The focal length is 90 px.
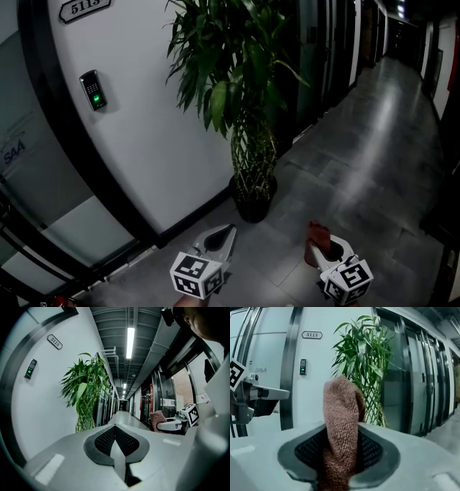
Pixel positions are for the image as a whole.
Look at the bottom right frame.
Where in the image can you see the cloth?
(340, 420)

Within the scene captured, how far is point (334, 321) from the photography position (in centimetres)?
94.0

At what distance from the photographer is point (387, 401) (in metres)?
1.387

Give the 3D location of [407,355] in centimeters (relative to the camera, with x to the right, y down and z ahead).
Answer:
(116.4, -72.5, 132.3)

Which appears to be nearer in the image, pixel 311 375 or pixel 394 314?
pixel 311 375

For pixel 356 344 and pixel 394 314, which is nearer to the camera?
pixel 356 344

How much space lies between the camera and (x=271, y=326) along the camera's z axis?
30.70 inches

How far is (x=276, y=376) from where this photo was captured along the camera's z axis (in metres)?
0.933

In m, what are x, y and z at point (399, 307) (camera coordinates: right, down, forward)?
(1.306, -1.975, 1.211)

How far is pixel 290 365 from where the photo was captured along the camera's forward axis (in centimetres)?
91.3

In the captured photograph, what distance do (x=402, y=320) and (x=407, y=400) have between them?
5.412ft

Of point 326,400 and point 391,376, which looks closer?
point 326,400

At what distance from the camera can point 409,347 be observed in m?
1.315

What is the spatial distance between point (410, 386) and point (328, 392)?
1.750 meters

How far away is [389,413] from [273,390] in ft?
5.114

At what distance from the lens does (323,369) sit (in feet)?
3.311

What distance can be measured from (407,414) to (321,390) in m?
1.528

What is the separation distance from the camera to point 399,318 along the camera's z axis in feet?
4.047
